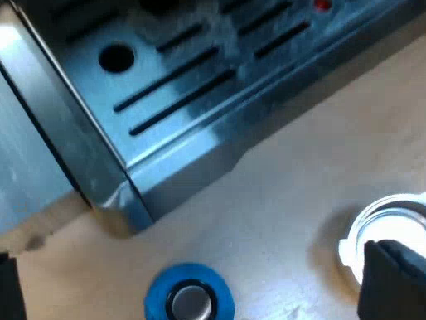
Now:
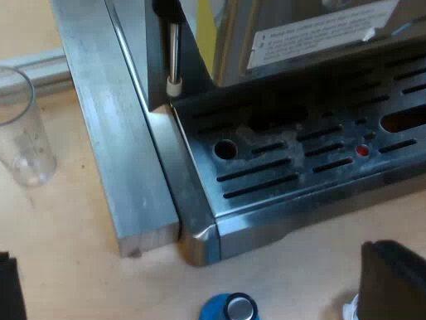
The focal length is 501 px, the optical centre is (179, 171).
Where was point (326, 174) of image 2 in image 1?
[275, 56]
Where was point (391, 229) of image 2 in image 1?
[381, 106]
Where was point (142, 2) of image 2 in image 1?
out of view
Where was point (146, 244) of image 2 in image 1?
[42, 228]
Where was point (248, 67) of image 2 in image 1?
out of view
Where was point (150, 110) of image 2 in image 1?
out of view
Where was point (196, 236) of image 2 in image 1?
[104, 205]
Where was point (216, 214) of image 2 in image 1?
[127, 163]
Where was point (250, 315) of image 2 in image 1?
[206, 310]
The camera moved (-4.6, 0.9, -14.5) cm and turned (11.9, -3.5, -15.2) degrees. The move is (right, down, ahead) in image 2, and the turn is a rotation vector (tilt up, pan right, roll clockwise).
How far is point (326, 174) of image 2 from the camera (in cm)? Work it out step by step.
Same point in image 1: (275, 56)
Lens distortion: small
With the camera's turn undone = (275, 56) rotated by (-11.9, 3.5, 15.2) degrees = (318, 193)
Shift in y = 193 - 174 = 19 px
Pixels from centre = 193 - 171 = 22 px
Depth = (focal length * move down - pixels from centre * move ahead) / shift = (501 * 0.9 - 22 * (-14.5)) / 19 = (450.9 - (-319)) / 19 = 769.9 / 19 = 40.5 cm
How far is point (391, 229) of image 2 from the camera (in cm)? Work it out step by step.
Same point in image 1: (381, 106)
Lens distortion: small
With the camera's turn undone = (381, 106) rotated by (-11.9, 3.5, 15.2) degrees = (415, 270)
Shift in y = 270 - 229 = 41 px
Pixels from centre = 270 - 171 = 99 px
Depth = (focal length * move down - pixels from centre * move ahead) / shift = (501 * 0.9 - 99 * (-14.5)) / 41 = (450.9 - (-1435.5)) / 41 = 1886.4 / 41 = 46.0 cm
